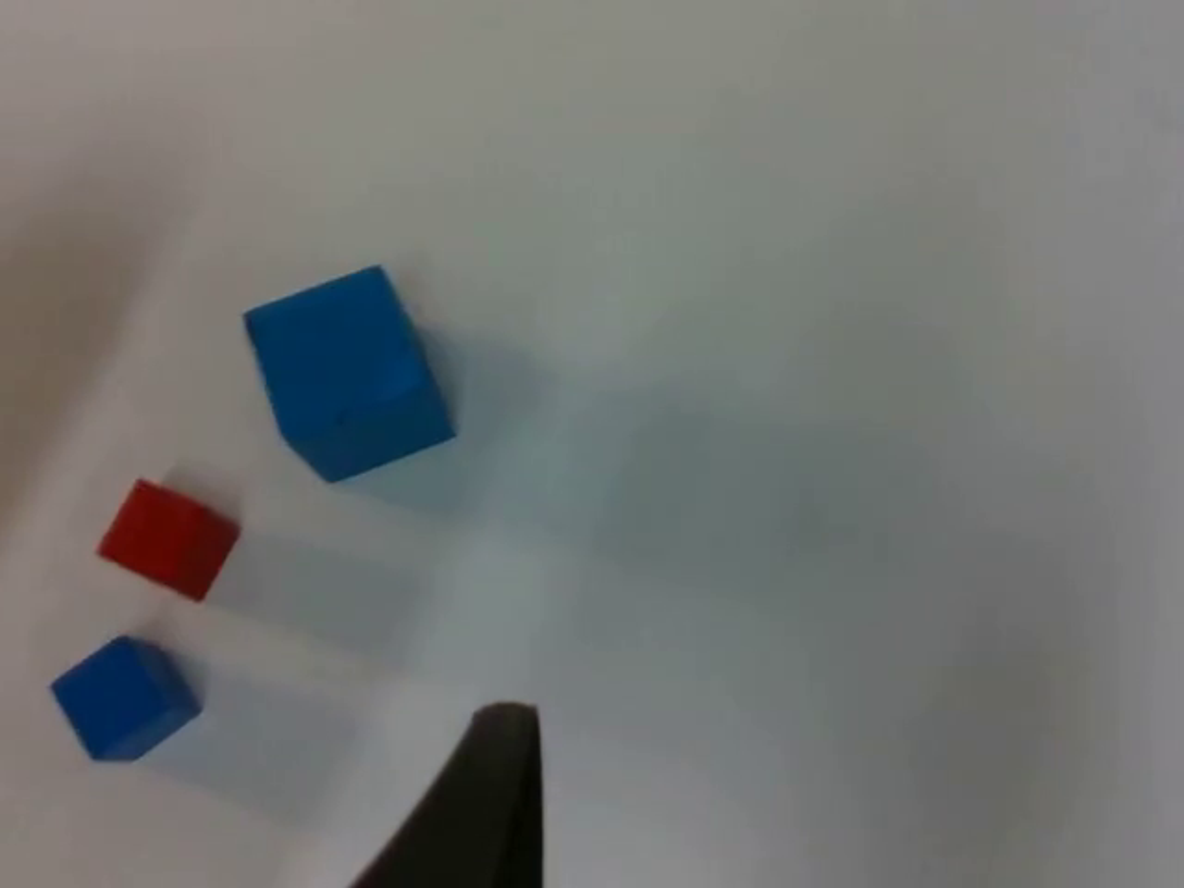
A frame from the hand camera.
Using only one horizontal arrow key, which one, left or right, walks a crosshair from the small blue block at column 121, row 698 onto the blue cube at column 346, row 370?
right

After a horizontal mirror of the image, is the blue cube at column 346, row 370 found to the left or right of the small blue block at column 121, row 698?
left

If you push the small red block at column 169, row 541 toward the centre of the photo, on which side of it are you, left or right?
left

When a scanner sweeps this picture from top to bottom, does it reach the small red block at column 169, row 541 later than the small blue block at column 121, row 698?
no

